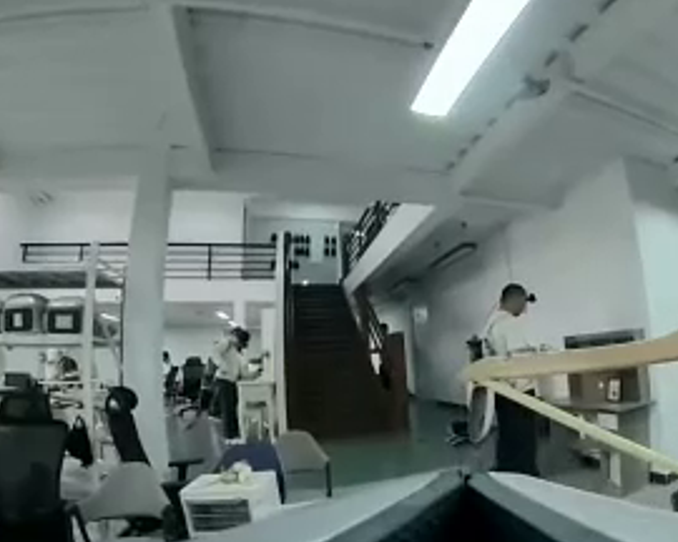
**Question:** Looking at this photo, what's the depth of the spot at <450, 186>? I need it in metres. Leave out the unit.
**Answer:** 3.276

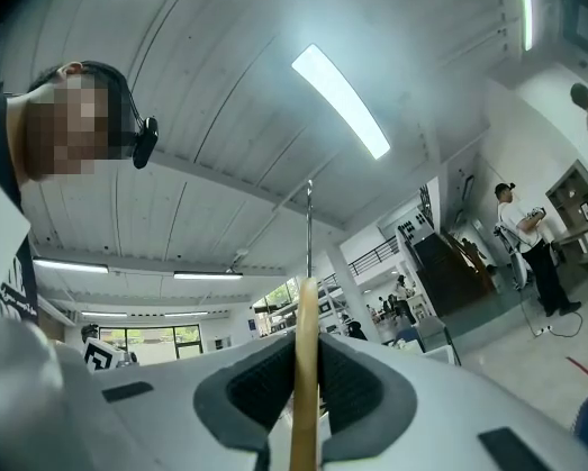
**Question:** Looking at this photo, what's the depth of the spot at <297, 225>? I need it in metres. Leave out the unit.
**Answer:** 2.872

